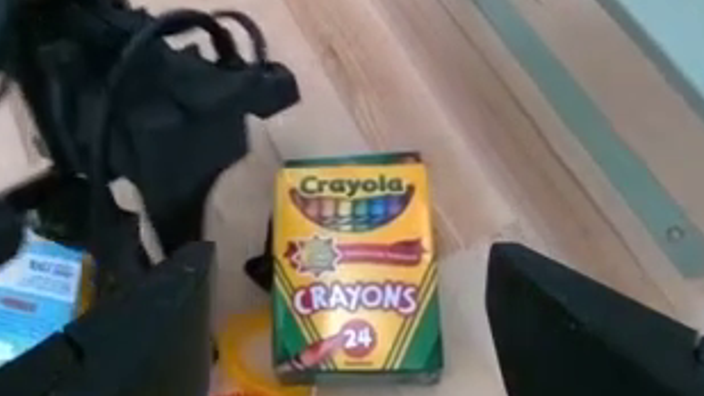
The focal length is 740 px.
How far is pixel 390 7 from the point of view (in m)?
0.427

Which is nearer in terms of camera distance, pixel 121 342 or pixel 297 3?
pixel 121 342

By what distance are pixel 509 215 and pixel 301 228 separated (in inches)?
3.99

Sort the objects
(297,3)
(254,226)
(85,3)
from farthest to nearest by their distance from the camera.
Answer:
(297,3) → (254,226) → (85,3)

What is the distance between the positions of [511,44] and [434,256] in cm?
13.4

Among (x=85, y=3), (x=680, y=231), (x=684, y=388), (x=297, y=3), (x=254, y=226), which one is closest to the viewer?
(x=684, y=388)

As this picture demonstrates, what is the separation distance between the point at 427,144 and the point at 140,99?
0.168m

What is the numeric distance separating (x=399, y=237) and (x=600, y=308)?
0.839 ft

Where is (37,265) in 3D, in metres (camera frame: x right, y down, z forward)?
(-0.156, 0.033, 0.358)

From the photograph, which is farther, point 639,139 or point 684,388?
point 639,139

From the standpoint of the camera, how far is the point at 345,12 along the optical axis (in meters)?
0.433

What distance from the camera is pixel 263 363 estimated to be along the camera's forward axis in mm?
362

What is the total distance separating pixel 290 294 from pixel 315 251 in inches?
0.89

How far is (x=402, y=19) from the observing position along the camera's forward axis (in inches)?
16.62

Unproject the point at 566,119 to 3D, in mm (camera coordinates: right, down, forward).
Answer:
(106, -40, 379)

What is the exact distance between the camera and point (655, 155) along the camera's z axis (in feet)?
1.192

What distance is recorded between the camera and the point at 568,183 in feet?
1.203

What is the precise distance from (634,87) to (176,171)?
23.3cm

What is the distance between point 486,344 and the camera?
34.7cm

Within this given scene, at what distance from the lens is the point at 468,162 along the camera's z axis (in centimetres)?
38.1

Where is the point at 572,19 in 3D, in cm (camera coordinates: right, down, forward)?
(11.7, -9.6, 40.0)

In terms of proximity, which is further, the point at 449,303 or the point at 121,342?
the point at 449,303

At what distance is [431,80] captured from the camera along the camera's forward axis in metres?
0.404
